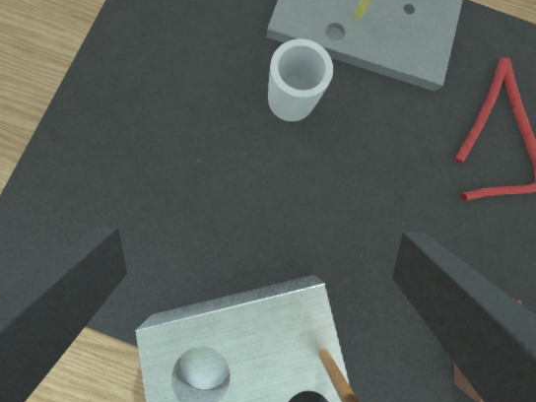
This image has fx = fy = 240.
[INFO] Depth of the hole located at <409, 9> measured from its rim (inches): 0.2
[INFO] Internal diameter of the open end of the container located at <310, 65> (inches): 1.2
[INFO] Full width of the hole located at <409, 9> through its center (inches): 0.4
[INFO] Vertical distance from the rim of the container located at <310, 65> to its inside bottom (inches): 1.2
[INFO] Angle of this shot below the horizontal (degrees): 84
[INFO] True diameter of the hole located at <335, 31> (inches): 0.6
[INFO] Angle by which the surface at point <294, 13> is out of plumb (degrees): 90
